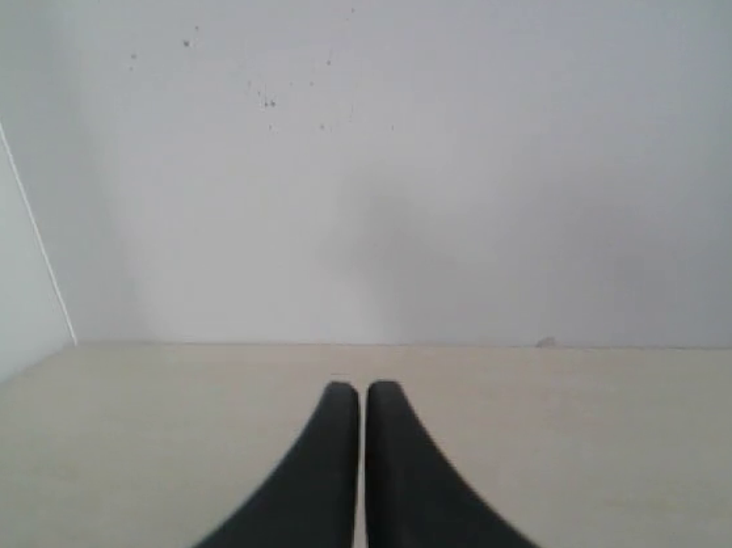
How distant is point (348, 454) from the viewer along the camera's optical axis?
9.0 cm

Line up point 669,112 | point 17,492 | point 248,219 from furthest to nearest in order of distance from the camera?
point 248,219 → point 17,492 → point 669,112

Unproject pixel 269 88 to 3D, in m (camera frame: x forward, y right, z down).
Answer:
(0.723, -0.108, -0.209)

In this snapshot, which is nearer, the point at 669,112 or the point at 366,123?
the point at 669,112

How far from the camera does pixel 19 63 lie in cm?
89.6

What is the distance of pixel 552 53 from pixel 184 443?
528 millimetres

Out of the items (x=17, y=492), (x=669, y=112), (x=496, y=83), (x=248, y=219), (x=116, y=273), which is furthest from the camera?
(x=116, y=273)

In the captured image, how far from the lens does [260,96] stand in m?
0.734

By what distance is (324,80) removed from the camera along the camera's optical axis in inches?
27.05

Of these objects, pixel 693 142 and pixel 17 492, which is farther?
pixel 17 492

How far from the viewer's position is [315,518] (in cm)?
7.4

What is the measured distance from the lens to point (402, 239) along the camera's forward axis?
721mm

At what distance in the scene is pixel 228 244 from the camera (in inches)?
33.39

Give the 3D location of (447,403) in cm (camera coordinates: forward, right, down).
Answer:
(63.0, 7.9, 12.5)

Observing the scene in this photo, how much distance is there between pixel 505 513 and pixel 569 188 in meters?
0.307

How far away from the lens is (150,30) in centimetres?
77.0

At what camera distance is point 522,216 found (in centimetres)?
64.5

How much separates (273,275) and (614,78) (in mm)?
467

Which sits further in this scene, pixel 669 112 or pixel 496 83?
pixel 496 83

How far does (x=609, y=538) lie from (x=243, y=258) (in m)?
0.563

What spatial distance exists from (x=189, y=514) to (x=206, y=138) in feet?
1.449

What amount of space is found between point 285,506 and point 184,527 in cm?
52.1

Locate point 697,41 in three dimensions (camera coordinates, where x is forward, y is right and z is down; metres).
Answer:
(0.517, 0.266, -0.187)
